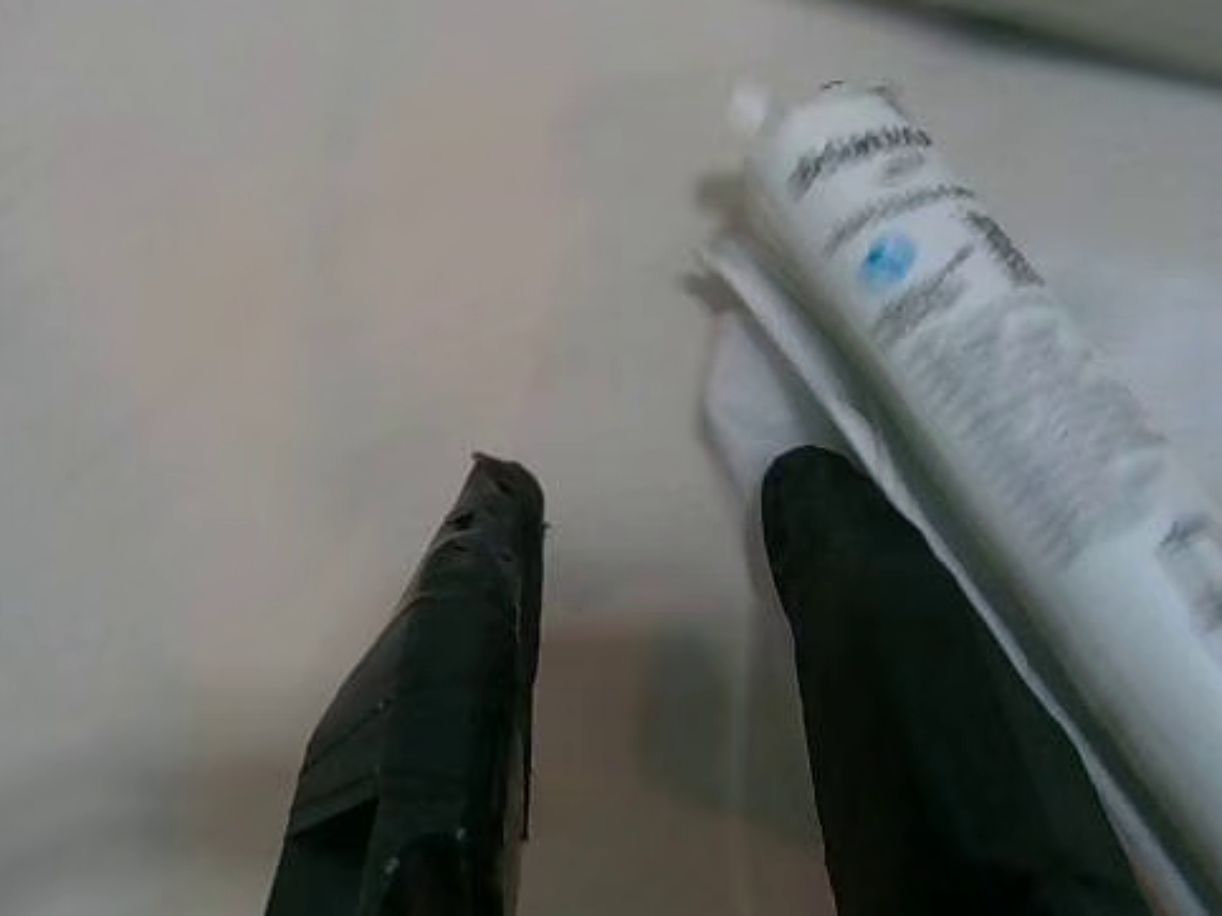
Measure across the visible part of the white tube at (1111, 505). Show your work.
True size ≈ 1.9 cm
Edges: (998, 583), (1175, 461)
Size in pixels = √((1175 - 998)² + (583 - 461)²) = 215 px
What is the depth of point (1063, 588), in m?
0.087
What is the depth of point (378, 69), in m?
0.156
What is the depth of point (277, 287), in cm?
14.5
